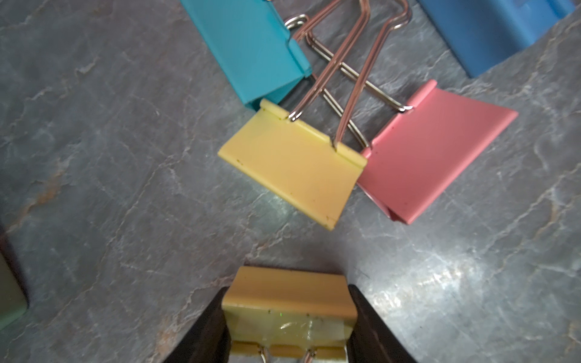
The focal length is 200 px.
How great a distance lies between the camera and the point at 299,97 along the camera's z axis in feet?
0.327

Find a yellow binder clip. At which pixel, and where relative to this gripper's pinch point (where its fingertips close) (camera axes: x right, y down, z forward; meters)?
(289, 298), offset (0.000, -0.009, -0.019)

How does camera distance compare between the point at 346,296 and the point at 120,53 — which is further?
the point at 120,53

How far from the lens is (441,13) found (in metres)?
0.087

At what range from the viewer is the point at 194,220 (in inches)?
4.15

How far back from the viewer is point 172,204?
106mm

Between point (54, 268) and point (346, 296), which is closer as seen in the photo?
point (346, 296)

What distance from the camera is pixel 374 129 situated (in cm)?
9.7

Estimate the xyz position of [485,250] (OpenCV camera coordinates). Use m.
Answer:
(0.091, 0.030, 0.094)

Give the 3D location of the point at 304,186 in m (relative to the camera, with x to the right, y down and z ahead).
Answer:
(0.006, 0.003, 0.076)

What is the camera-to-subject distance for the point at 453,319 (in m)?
0.095

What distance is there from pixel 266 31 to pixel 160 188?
87 millimetres

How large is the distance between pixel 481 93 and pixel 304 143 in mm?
85

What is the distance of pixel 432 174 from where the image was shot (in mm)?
75

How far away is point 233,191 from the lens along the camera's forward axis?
0.103 meters

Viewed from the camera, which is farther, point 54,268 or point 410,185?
point 54,268

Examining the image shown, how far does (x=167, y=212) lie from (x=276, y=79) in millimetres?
83

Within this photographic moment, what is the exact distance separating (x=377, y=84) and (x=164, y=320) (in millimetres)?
157
